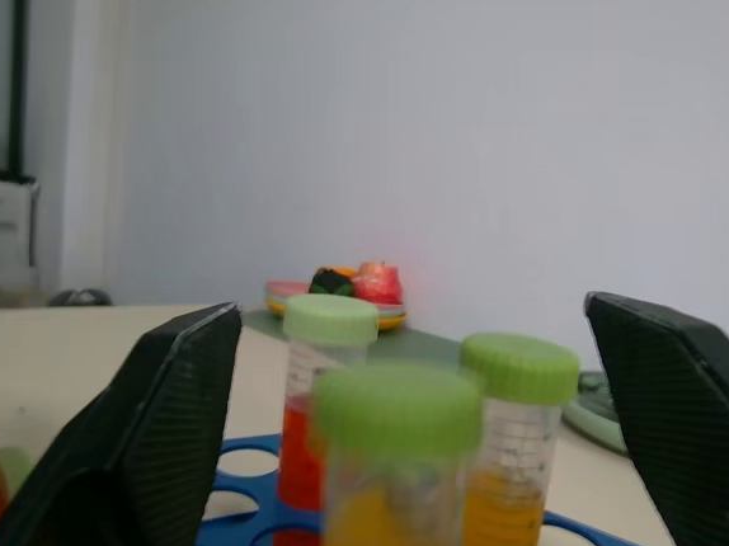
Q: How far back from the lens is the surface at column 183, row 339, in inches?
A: 2.8 in
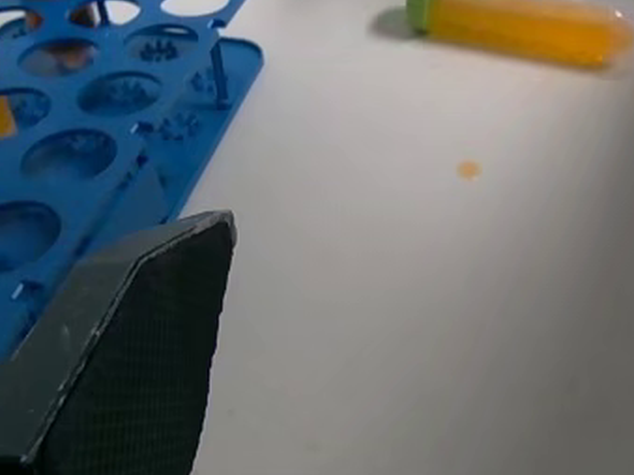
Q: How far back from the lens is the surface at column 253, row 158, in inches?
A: 11.8 in
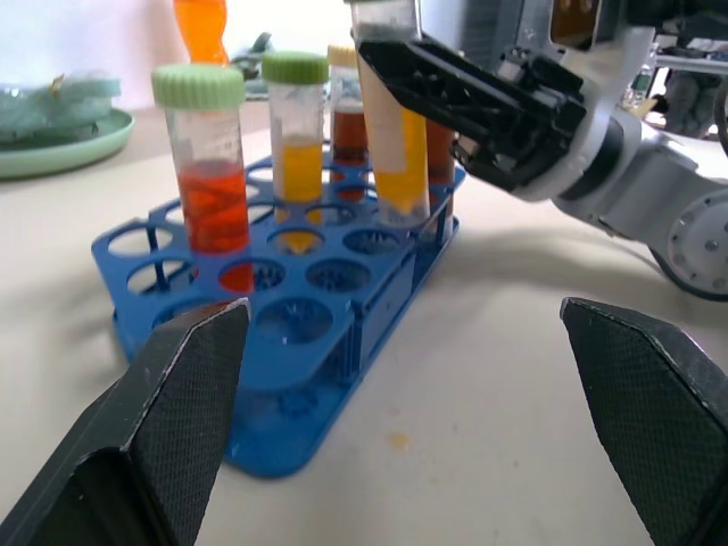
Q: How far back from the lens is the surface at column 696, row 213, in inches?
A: 9.0 in
